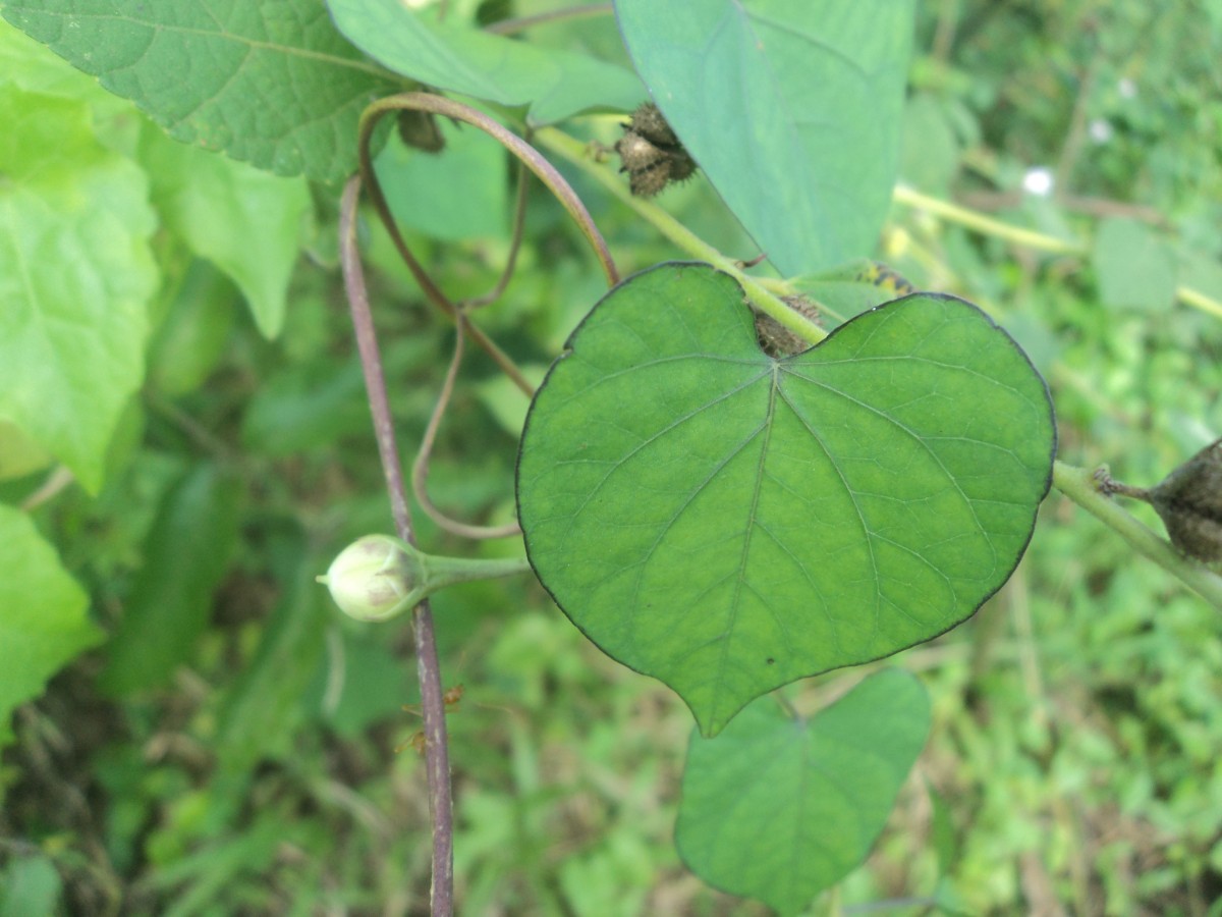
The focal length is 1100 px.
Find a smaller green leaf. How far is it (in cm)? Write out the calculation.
Pixel: (176, 580)
Opposite edges: (122, 695), (222, 470)
Size in the image = sqrt((222 - 122)^2 + (695 - 470)^2) = 246 px
True size ≈ 5.5 cm
Depth = focal length * true size / size in the image = 1100 * 5.5 / 246 = 24.6 cm
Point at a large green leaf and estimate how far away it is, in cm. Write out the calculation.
Pixel: (775, 484)
Opposite edges: (518, 506), (1050, 459)
Size in the image = sqrt((1050 - 518)^2 + (506 - 459)^2) = 534 px
True size ≈ 5.8 cm
Depth = focal length * true size / size in the image = 1100 * 5.8 / 534 = 11.9 cm
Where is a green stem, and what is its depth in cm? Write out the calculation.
Pixel: (677, 232)
Opposite edges: (540, 129), (819, 340)
Size in the image = sqrt((819 - 540)^2 + (340 - 129)^2) = 350 px
True size ≈ 4.7 cm
Depth = focal length * true size / size in the image = 1100 * 4.7 / 350 = 14.8 cm
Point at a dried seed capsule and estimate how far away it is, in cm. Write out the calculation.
Pixel: (652, 153)
Opposite edges: (637, 108), (661, 189)
Size in the image = sqrt((661 - 637)^2 + (189 - 108)^2) = 84 px
True size ≈ 1.1 cm
Depth = focal length * true size / size in the image = 1100 * 1.1 / 84 = 14.4 cm
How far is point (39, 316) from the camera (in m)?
0.157
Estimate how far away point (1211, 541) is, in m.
0.115
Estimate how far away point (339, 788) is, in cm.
33.2
